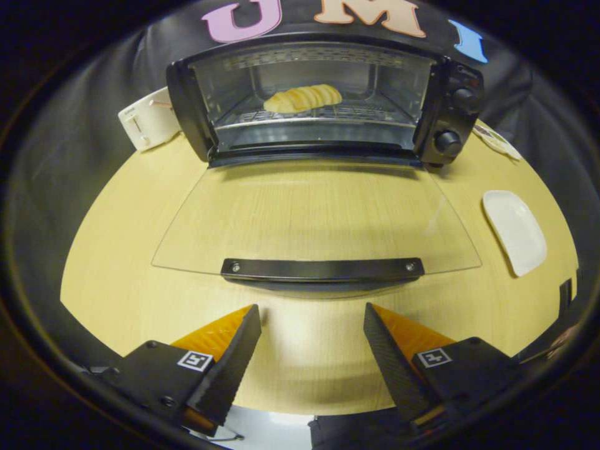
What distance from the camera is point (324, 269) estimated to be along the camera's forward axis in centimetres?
14.3

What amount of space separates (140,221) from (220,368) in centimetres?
26.3

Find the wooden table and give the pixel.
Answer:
(115,275)

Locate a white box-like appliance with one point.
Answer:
[147, 119]

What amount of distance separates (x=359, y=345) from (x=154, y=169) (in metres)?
0.42

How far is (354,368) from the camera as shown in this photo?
0.12m

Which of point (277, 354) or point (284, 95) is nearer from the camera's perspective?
point (277, 354)

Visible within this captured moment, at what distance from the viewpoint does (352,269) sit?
14.1 centimetres

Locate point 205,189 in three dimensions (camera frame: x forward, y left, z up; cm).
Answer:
(24.2, 12.2, 5.4)

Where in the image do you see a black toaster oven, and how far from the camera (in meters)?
(319, 99), 0.195 meters

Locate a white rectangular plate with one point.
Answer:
(514, 231)

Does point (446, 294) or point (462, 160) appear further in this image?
point (462, 160)

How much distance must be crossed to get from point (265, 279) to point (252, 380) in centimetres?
10.2

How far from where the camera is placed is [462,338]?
11.2 centimetres

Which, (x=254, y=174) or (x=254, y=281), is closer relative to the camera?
(x=254, y=281)

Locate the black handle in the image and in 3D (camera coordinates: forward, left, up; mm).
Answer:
(322,270), at (143, -16, -37)

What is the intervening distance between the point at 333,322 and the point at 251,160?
0.22 m

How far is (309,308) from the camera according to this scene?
0.493 feet

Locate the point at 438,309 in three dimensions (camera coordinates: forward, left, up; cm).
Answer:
(13.5, -12.1, -8.4)

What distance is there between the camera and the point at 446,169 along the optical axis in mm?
241

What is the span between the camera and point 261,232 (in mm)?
196

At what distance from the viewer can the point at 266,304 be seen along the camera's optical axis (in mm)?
155
